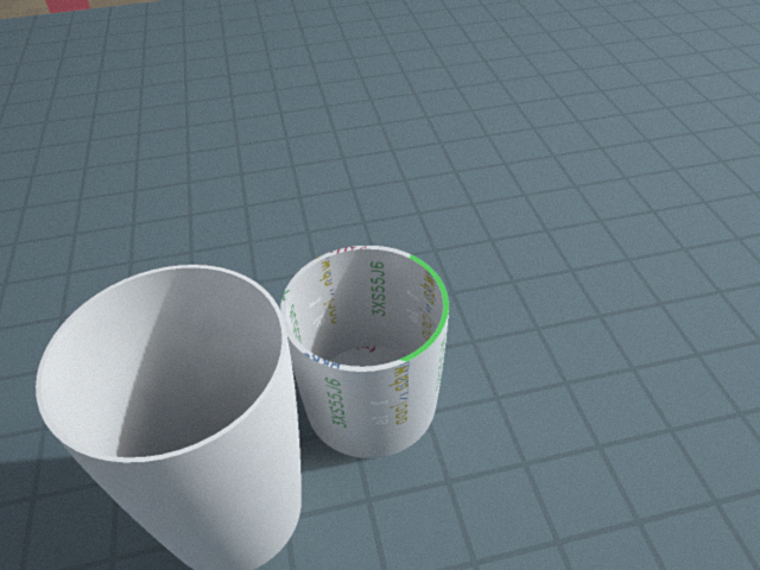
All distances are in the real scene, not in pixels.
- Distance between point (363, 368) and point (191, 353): 7.6 centimeters
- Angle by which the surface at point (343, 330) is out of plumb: 3°
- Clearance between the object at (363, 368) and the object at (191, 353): 1.1 centimeters
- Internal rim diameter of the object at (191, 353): 7.9 centimeters
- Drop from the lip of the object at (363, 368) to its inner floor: 7.3 centimeters
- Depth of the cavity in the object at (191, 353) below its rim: 11.4 centimeters
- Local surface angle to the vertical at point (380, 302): 2°
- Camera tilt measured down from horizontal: 46°
